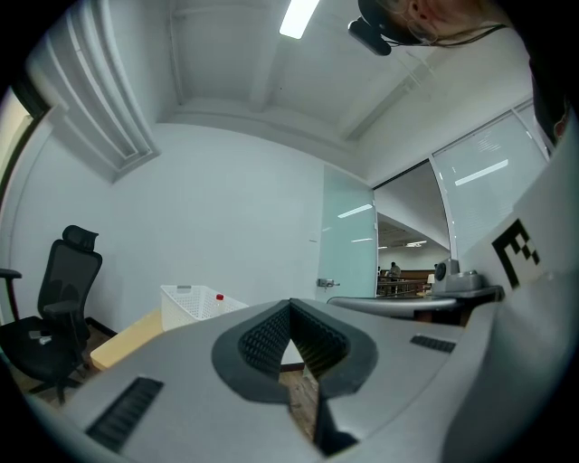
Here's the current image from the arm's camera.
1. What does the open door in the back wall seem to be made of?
It seems to be made of glass.
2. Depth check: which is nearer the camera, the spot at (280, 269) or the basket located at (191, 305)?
The basket located at (191, 305).
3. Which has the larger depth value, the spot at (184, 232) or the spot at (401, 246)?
The spot at (401, 246).
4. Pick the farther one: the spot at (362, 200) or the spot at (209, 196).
The spot at (362, 200).
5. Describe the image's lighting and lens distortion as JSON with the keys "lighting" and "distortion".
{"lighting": "bright indoor light with ceiling lights", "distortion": "strong wide-angle fisheye curvature with dark corners"}
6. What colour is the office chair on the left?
Black
